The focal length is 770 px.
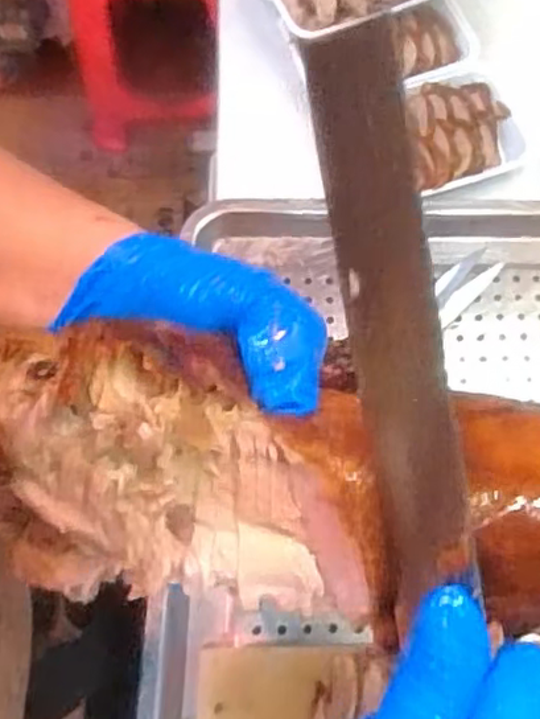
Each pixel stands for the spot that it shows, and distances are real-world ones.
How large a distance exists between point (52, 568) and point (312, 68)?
0.534ft

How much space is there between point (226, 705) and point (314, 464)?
31.6 cm

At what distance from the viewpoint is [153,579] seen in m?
0.229

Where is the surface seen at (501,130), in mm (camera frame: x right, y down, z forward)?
(202, -200, 630)

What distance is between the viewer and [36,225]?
0.307 metres

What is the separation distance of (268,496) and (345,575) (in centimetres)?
3.6

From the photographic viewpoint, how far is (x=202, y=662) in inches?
19.42

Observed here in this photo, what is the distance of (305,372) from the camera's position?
232 millimetres

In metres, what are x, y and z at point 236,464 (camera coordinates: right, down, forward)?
(-0.008, 0.029, 0.229)

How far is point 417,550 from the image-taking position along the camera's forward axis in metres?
0.222

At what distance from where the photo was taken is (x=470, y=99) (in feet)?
2.092

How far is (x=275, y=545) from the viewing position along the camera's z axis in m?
0.235

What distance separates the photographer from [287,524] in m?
0.234

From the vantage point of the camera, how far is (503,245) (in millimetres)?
578

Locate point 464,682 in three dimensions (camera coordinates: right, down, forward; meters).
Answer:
(0.049, 0.079, 0.196)
